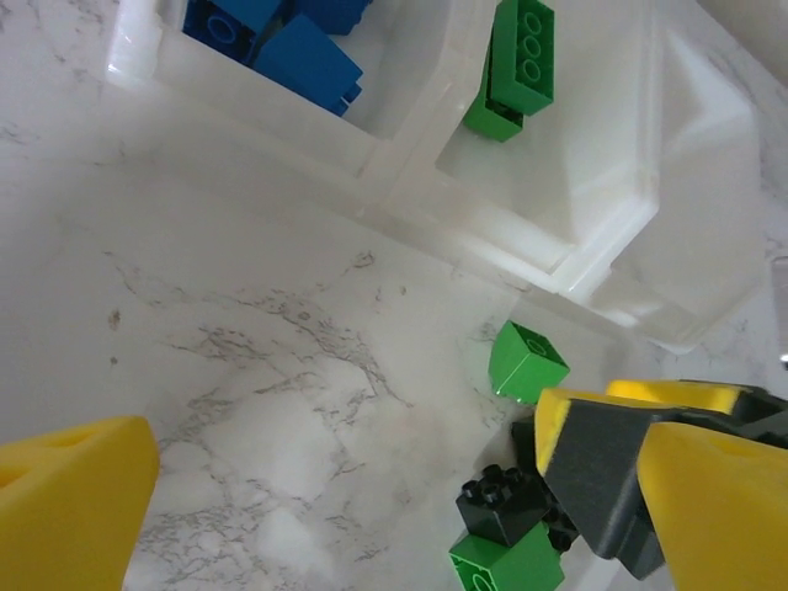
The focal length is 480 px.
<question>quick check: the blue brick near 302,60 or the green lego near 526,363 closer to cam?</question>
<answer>the blue brick</answer>
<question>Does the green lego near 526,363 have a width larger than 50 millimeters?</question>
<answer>no</answer>
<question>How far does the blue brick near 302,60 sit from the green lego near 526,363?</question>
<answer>18.5 centimeters</answer>
